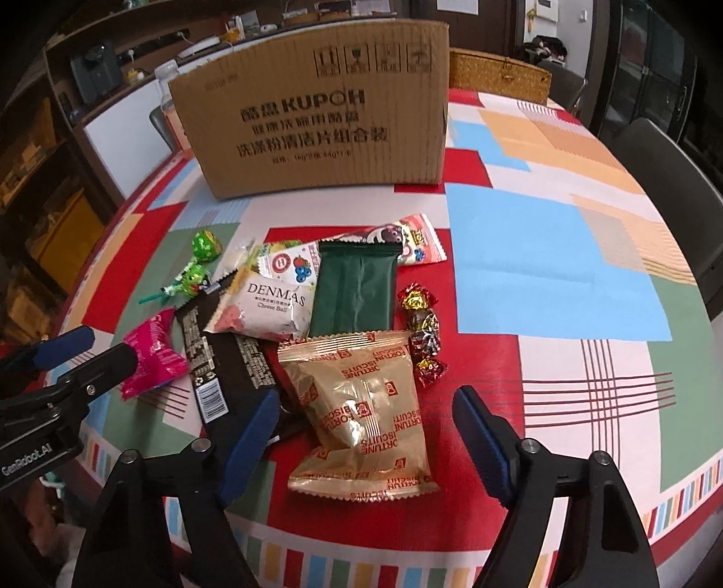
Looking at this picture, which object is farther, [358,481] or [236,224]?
[236,224]

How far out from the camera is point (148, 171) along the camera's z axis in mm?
743

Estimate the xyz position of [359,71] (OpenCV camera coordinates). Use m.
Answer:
(-0.004, -0.170, 0.142)

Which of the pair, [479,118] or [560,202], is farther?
[479,118]

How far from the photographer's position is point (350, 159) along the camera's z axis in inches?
8.38

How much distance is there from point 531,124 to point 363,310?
1.505 feet

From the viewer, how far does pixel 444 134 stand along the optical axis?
184 mm

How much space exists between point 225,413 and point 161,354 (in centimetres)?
6.5

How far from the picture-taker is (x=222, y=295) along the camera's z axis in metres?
0.17

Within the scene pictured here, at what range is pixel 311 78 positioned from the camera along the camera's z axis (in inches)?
5.81

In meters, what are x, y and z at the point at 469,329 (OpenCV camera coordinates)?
(0.063, 0.011, 0.161)

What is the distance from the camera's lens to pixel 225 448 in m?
0.07

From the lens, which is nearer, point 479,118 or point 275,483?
point 275,483

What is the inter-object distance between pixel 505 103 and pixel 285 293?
22.30 inches

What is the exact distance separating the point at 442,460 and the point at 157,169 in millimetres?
618

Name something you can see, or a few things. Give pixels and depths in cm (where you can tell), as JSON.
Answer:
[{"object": "black wrapper", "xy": [217, 362], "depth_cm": 14.9}, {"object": "dark green bar", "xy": [354, 289], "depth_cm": 16.1}, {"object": "gold biscuit packet", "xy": [366, 407], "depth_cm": 11.1}, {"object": "woven basket", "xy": [497, 72]}]

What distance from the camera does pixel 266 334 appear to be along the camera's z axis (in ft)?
0.49

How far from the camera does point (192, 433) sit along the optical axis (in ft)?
0.46
